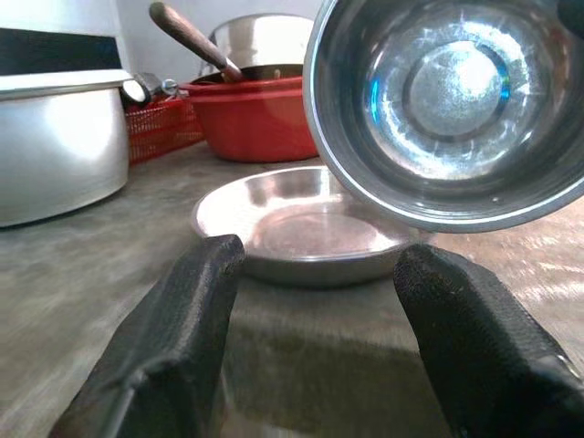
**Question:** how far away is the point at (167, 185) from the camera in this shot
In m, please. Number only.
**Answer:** 0.438

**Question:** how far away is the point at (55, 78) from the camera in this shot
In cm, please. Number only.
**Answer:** 30.0

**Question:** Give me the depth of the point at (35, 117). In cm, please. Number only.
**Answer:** 30.4

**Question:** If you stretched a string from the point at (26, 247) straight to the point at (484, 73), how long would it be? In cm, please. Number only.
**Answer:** 34.7

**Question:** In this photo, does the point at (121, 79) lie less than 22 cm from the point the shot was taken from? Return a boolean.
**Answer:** False

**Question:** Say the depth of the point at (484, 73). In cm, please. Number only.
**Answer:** 20.1

